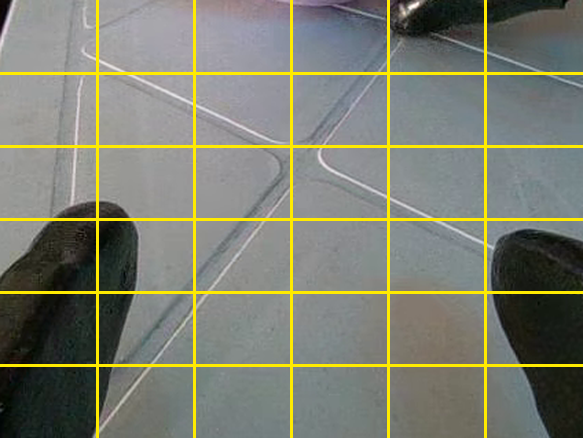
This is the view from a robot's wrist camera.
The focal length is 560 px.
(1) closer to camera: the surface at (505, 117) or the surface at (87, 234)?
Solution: The surface at (87, 234).
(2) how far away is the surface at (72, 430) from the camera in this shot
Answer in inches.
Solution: Around 2.9 inches.
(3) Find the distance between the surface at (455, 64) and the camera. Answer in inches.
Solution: Around 8.2 inches.
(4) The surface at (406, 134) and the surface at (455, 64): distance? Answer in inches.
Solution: Around 2.1 inches.
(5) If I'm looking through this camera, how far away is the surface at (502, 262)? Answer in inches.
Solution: Around 3.9 inches.
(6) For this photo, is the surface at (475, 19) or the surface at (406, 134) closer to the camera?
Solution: The surface at (406, 134).
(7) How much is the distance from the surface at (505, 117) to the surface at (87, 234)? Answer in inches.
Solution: Around 5.8 inches.
